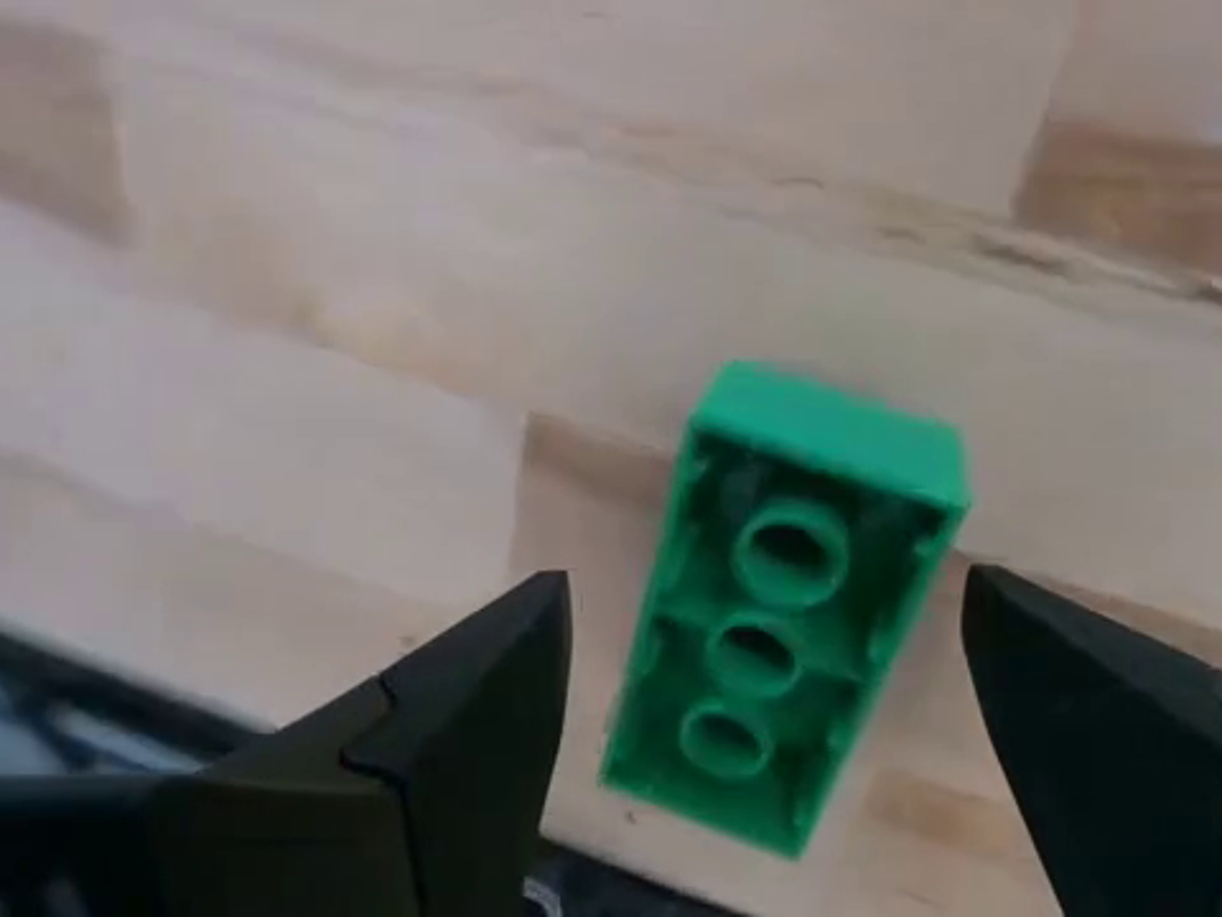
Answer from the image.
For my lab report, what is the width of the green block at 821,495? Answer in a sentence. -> I'd put it at 3.1cm.
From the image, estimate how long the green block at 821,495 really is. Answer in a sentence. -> It's 6.3cm long.
